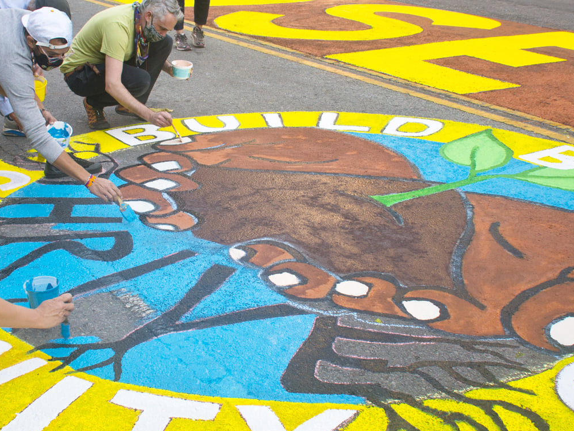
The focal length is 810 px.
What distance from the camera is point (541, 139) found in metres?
5.89

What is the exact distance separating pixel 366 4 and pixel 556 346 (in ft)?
30.6

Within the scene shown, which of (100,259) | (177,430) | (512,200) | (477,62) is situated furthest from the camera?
(477,62)

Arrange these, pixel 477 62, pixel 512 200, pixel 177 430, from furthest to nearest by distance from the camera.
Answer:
pixel 477 62 → pixel 512 200 → pixel 177 430

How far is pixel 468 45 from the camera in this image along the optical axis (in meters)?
9.02

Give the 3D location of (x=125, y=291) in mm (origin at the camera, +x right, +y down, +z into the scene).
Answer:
(-740, 347, 3683)

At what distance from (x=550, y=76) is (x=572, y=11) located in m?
4.56

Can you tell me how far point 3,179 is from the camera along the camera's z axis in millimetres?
5050

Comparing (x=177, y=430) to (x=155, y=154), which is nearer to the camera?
(x=177, y=430)

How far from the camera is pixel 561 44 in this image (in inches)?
360

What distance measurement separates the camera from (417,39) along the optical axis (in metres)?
9.36

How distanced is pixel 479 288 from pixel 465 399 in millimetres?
900

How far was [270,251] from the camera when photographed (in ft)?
13.4

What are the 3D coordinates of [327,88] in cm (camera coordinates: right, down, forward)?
(36, -112, 714)

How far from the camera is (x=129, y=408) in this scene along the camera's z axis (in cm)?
287

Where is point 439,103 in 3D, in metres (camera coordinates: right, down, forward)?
(1.25, -0.92, 6.71)

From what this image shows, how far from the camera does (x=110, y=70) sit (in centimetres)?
517

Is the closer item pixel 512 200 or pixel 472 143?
pixel 512 200

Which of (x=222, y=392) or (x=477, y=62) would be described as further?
(x=477, y=62)

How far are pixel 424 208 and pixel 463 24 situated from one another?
635cm

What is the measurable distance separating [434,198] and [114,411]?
2.54 metres

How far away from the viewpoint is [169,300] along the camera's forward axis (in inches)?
142

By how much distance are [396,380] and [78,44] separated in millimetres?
3685
